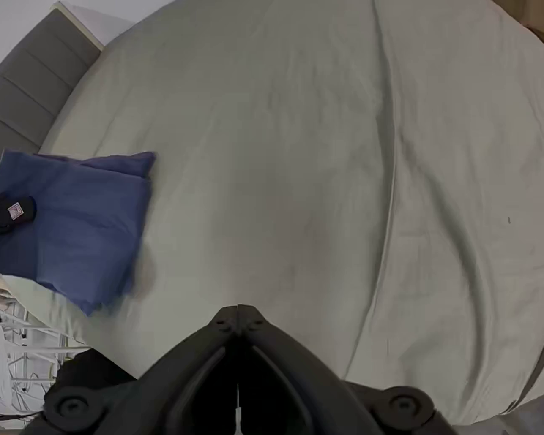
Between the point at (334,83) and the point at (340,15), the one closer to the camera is the point at (334,83).
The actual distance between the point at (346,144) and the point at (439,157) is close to 9.2 cm.
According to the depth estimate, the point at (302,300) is 18.1 cm from the camera.
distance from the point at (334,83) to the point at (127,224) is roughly 29.5 cm
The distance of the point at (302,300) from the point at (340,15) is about 42.7 cm.
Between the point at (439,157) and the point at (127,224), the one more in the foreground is the point at (439,157).
